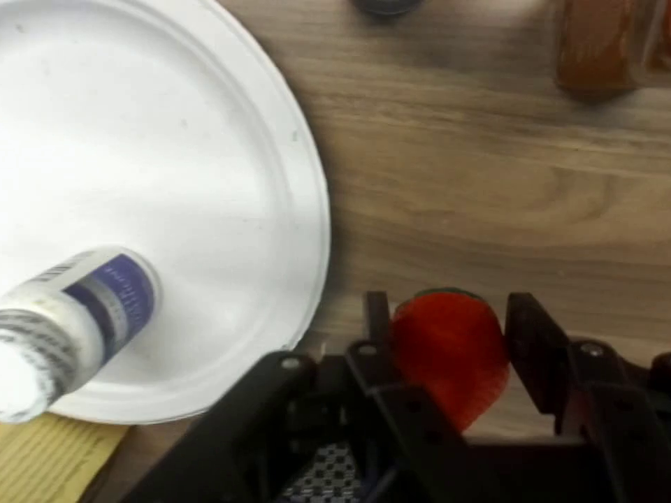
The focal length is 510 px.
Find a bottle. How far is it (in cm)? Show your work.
Position in the image: (38, 344)
Opposite edges: (20, 285), (87, 381)
Apparent span = sqrt((87 - 20)^2 + (381 - 285)^2) = 117 px
Actual span ≈ 4.4 cm
Distance = focal length * actual span / apparent span = 510 * 4.4 / 117 = 19.2 cm
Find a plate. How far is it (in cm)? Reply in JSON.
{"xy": [107, 126], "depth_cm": 23.0}
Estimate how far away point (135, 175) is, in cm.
23.6
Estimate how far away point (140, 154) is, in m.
0.233
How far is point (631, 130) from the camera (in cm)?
22.0
